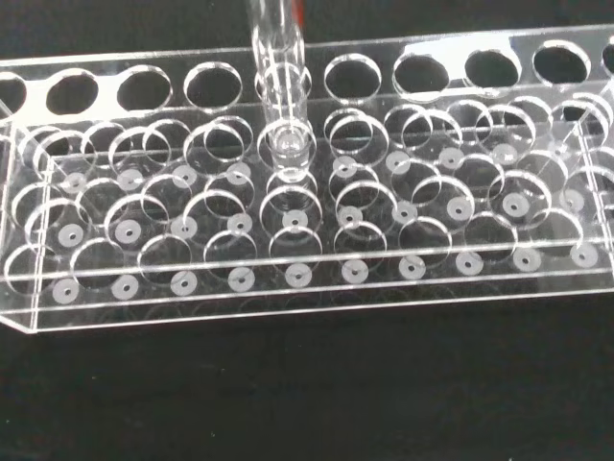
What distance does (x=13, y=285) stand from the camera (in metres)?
0.215

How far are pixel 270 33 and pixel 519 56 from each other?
89 millimetres

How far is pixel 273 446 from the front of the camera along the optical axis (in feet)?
0.741

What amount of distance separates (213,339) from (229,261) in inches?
1.93

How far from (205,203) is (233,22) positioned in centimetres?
12.4

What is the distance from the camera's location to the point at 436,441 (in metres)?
0.226

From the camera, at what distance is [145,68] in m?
0.200

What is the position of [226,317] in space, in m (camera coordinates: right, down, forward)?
(-0.034, 0.036, 0.242)

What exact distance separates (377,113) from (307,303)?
0.086m

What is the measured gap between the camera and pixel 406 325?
0.240 meters

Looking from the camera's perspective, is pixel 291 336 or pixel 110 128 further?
pixel 291 336

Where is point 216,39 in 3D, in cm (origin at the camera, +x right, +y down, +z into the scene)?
(-4.6, -9.4, 28.8)

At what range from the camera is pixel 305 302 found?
242 mm

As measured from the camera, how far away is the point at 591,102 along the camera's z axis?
203 millimetres

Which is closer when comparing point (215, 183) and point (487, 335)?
point (215, 183)

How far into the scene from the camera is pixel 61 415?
0.231m

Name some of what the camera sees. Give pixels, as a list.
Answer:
- clear test tube (279, 86)

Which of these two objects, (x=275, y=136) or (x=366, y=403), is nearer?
(x=275, y=136)
